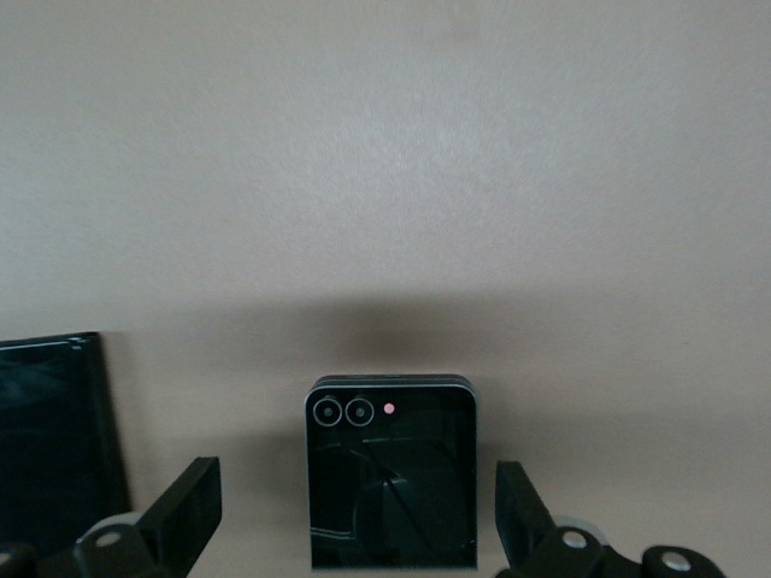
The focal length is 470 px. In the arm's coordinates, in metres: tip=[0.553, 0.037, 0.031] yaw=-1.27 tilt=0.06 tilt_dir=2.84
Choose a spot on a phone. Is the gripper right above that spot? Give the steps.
Phone: at (390, 472)
Spot straight below the gripper: (363, 450)
Error right in the picture: about 0.010 m
Error up in the picture: about -0.009 m
Picture right, in the arm's axes = (cos(yaw), sin(yaw)) = (cos(-1.27), sin(-1.27)) = (0.296, -0.955)
Picture up, in the arm's axes = (-sin(yaw), cos(yaw)) = (0.955, 0.296)
Move = error right * picture right + error up * picture up = 0.010 * (0.296, -0.955) + (-0.009) * (0.955, 0.296) = (-0.006, -0.012) m
Target = tip + move = (0.553, 0.037) + (-0.006, -0.012) = (0.547, 0.025) m
Length of the move = sqrt((-0.006)^2 + (-0.012)^2) = 0.013 m
Lined up (within 0.02 m)? 0.013 < 0.02, so yes
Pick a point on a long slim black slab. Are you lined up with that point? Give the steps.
Long slim black slab: at (54, 440)
Spot straight below the gripper: (363, 450)
Error right in the picture: about -0.132 m
Error up in the picture: about -0.002 m
Picture right, in the arm's axes = (cos(yaw), sin(yaw)) = (cos(-1.27), sin(-1.27)) = (0.296, -0.955)
Picture up, in the arm's axes = (-sin(yaw), cos(yaw)) = (0.955, 0.296)
Move = error right * picture right + error up * picture up = -0.132 * (0.296, -0.955) + (-0.002) * (0.955, 0.296) = (-0.041, 0.125) m
Target = tip + move = (0.553, 0.037) + (-0.041, 0.125) = (0.512, 0.162) m
Length of the move = sqrt((-0.041)^2 + 0.125^2) = 0.132 m
Lined up (within 0.02 m)? 0.132 >= 0.02, so no
